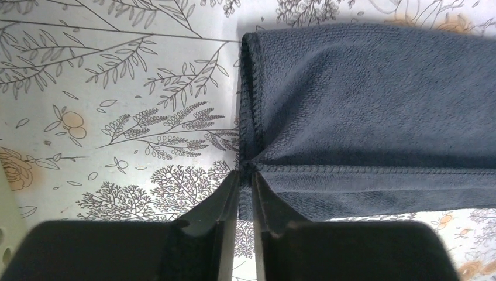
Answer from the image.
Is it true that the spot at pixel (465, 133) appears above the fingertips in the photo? Yes.
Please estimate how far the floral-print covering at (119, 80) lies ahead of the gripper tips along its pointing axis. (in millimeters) Approximately 31 mm.
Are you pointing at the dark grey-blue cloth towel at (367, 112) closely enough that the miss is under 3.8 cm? No
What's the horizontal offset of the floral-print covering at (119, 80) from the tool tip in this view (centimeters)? Estimate: 7 cm to the left.
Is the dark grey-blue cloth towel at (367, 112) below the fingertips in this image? No.
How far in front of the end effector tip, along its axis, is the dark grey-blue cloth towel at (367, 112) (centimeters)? About 4 cm, forward only.
